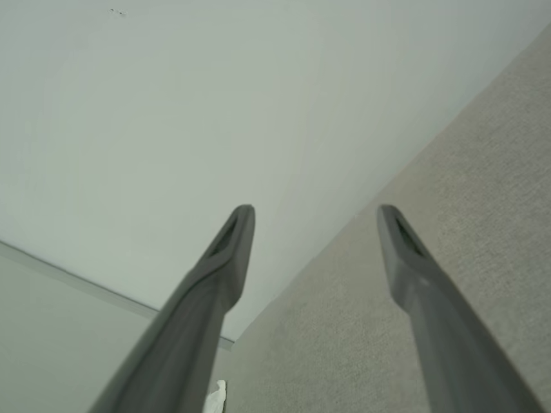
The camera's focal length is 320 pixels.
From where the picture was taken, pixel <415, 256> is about 7.9cm away.
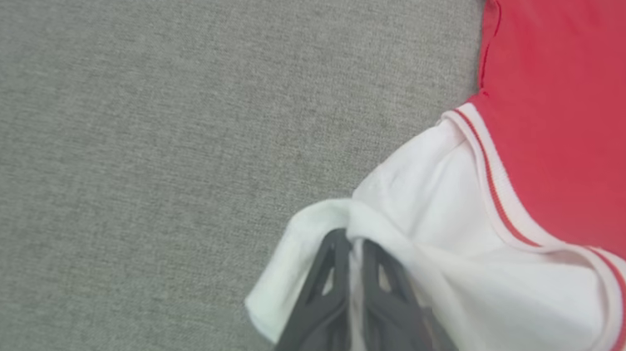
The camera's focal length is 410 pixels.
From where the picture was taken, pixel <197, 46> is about 19.9cm away.
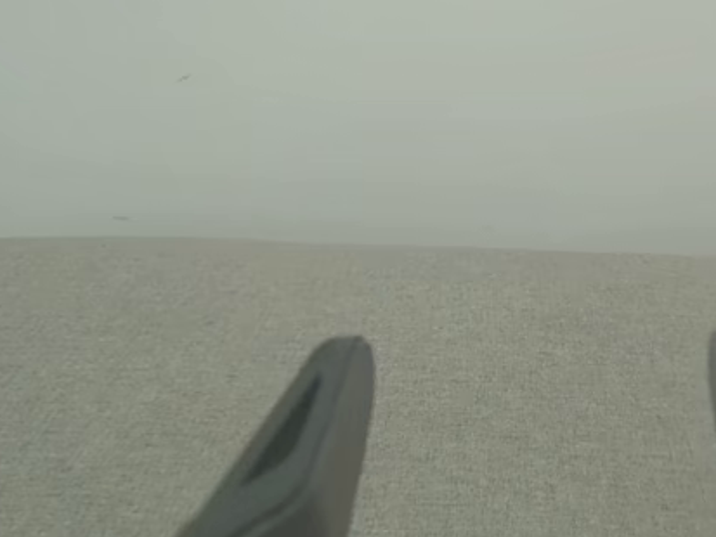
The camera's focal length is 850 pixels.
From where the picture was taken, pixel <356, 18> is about 59.1cm away.
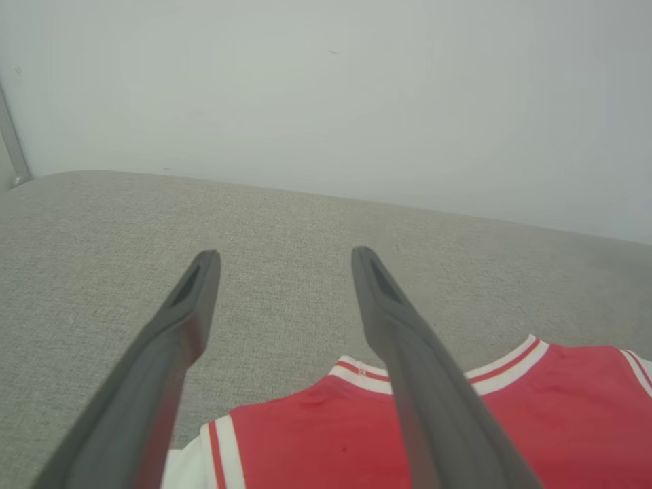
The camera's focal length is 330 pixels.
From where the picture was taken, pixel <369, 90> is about 51.8cm away.
